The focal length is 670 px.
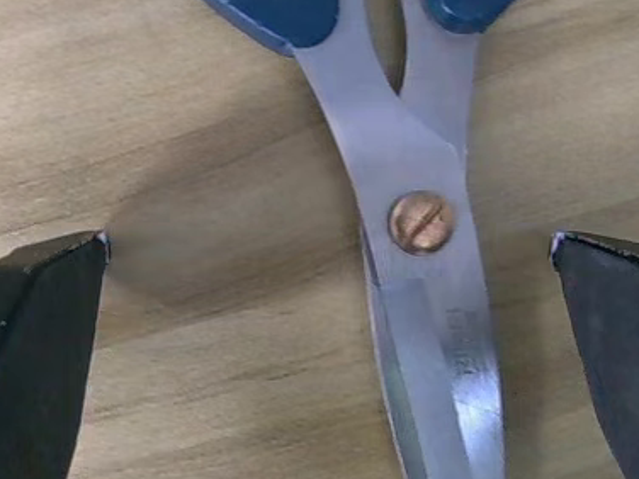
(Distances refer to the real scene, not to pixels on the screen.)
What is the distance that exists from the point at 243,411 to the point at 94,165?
47mm

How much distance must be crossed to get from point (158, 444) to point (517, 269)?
0.065m

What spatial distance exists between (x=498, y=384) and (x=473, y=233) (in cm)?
2.3

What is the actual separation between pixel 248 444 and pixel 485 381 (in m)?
0.039

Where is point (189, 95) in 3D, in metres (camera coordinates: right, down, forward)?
(-0.021, -0.023, 0.104)

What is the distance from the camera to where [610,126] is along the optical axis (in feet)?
0.368

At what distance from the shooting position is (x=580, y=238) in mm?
97

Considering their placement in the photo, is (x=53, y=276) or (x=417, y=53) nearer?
(x=53, y=276)

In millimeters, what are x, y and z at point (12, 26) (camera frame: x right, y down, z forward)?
(-48, -34, 101)

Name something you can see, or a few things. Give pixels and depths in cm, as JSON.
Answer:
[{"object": "scissors", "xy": [413, 111], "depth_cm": 10.0}]

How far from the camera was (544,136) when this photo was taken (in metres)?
0.111

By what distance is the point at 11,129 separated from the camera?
0.102m

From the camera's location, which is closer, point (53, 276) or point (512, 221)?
point (53, 276)

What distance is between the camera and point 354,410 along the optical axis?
0.112m

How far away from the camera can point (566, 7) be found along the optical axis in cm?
11.0

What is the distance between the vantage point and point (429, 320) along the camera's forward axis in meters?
0.102

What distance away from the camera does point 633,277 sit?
3.43 inches
